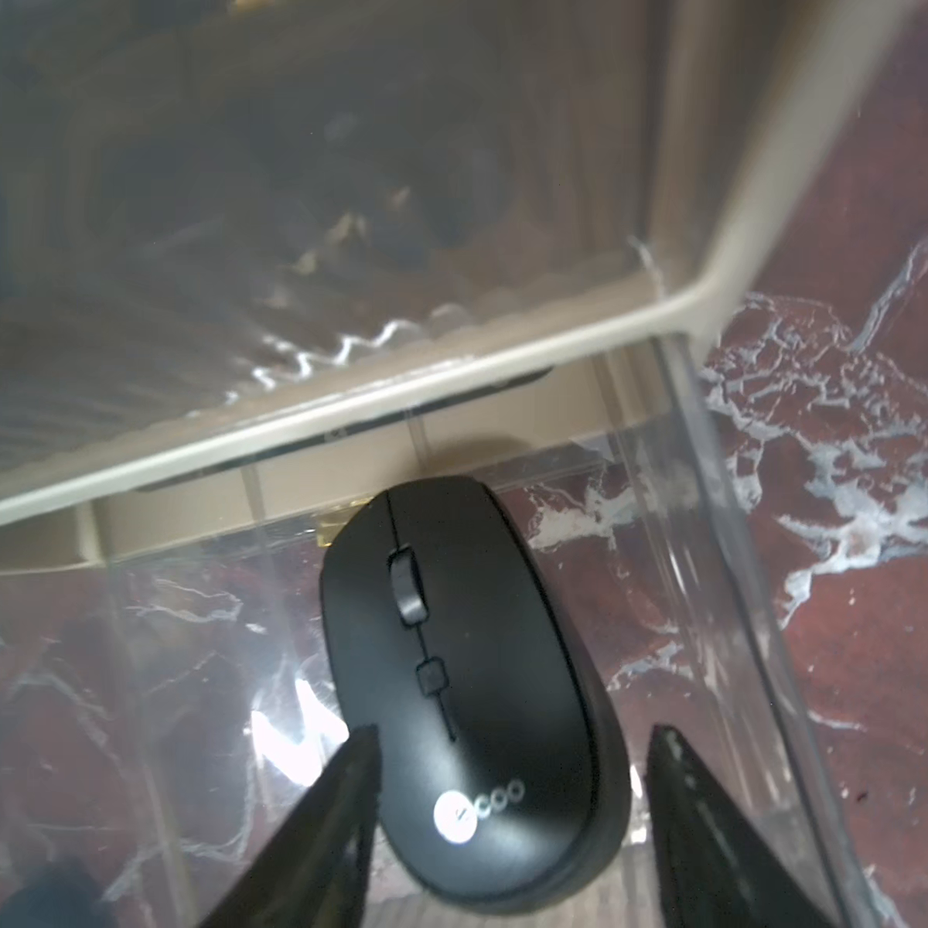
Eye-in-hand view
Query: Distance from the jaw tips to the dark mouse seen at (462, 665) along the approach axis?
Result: 0.8 in from the fingertips.
